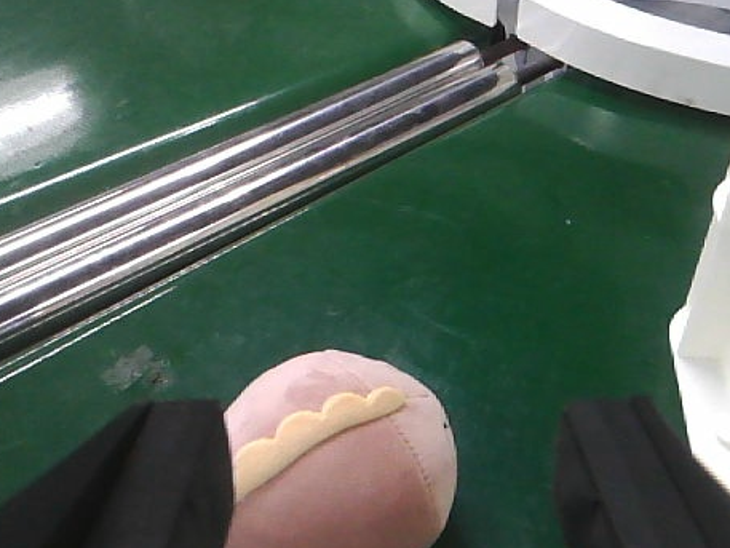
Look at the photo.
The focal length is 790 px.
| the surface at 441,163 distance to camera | 47.0 centimeters |
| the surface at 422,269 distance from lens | 40.6 centimeters |
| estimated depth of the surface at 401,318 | 38.3 centimeters |
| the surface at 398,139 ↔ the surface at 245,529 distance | 30.9 centimeters |
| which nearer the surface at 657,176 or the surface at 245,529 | the surface at 245,529 |
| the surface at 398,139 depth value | 50.0 centimeters |
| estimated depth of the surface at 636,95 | 50.7 centimeters |
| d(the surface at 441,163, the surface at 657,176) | 12.4 centimeters |
